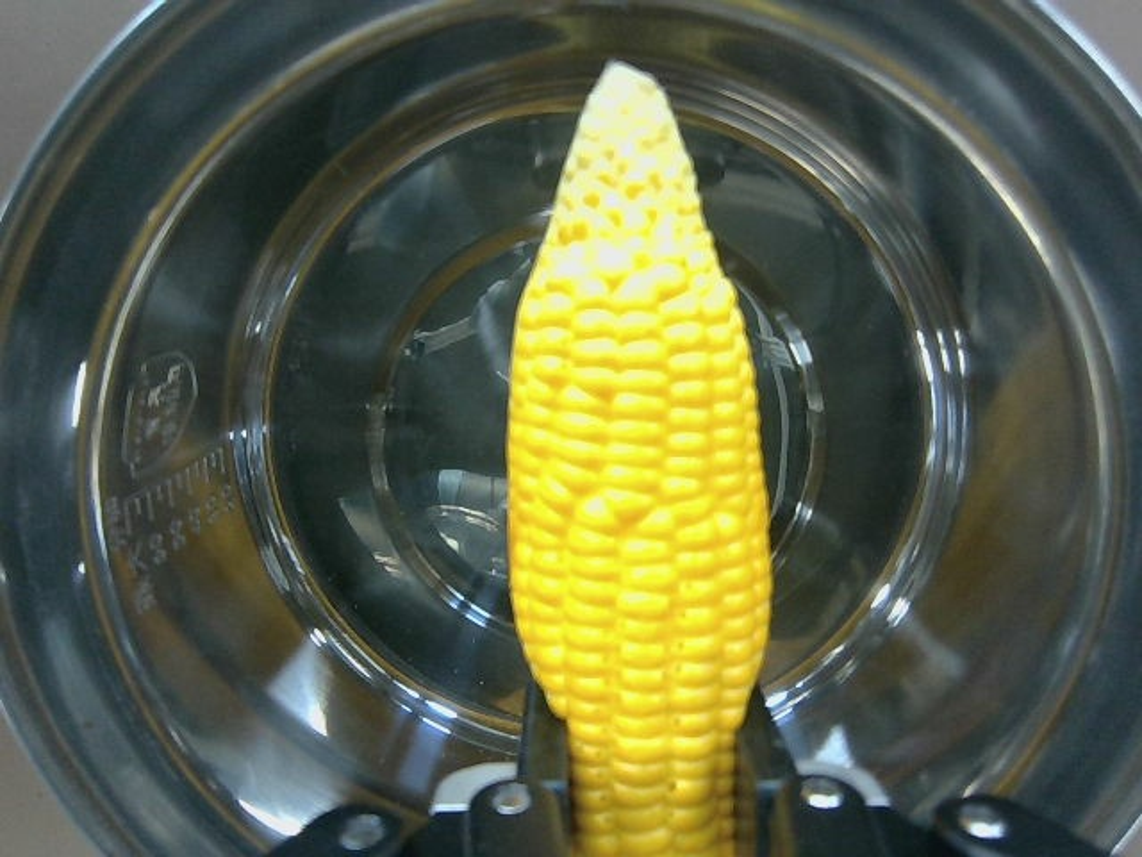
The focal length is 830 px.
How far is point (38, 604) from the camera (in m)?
0.163
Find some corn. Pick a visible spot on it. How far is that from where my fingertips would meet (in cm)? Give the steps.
Where the fingertips would meet: at (639, 728), depth ≈ 16.0 cm
Corn: at (636, 477), depth ≈ 12.5 cm
Ahead = object depth − fingertip depth = 12.5 − 16.0 = -3.5 cm
Right of the fingertips ≈ -0.3 cm
Down from the fingertips ≈ -5.1 cm
Total distance = √(ahead² + right² + down²) = √((-3.5)² + (-0.3)² + (-5.1)²) = 6.2 cm
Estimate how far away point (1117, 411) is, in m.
0.156
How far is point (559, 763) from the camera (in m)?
0.126
